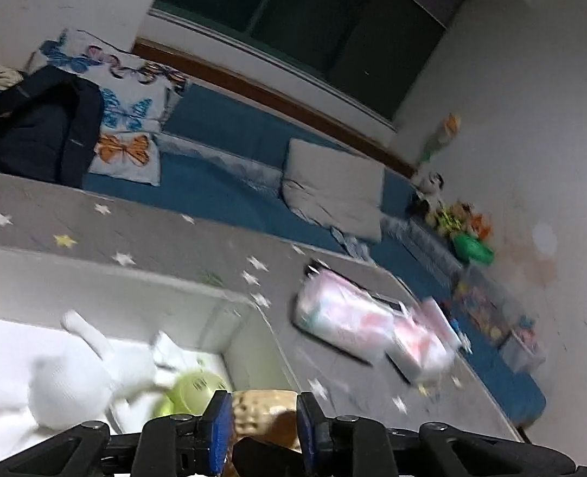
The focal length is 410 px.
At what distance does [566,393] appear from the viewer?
159.2 centimetres

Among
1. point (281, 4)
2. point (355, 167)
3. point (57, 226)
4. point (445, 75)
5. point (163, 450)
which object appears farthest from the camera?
point (445, 75)

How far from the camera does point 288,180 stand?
6.639ft

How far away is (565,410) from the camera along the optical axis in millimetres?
1565

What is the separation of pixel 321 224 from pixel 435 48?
199.0cm

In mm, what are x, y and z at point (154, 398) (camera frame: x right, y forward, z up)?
(-108, 282, -122)

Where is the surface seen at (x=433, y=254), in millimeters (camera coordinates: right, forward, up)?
(798, 2209, -74)

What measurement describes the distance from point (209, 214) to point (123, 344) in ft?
3.826

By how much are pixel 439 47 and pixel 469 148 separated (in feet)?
3.286

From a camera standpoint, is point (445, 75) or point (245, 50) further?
point (445, 75)

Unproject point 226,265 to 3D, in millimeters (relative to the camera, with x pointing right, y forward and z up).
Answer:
(-89, 534, -35)

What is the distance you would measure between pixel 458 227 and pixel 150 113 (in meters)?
1.803

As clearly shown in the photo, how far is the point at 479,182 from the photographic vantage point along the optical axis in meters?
2.321

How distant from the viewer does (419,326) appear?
1.816 ft

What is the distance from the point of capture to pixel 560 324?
1728 millimetres

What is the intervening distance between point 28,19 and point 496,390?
2.580 metres

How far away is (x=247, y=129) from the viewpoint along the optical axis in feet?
6.243

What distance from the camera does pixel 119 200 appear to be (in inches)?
21.31

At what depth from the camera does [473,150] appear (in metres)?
2.397

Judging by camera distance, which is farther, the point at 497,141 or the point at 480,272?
the point at 497,141

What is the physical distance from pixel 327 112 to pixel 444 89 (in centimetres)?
90.8

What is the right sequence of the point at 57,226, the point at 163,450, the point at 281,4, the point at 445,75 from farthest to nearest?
the point at 445,75 > the point at 281,4 > the point at 57,226 > the point at 163,450

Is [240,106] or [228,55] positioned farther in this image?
[228,55]
